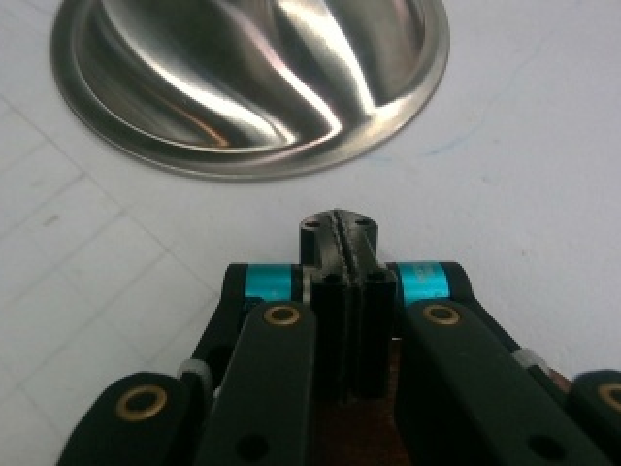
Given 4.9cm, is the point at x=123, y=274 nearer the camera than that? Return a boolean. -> false
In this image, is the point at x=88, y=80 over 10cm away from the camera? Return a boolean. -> true
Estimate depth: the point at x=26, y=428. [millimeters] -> 95mm
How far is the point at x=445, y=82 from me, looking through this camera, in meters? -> 0.149m
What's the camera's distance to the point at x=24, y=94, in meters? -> 0.139m
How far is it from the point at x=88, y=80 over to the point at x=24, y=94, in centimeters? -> 2.3cm
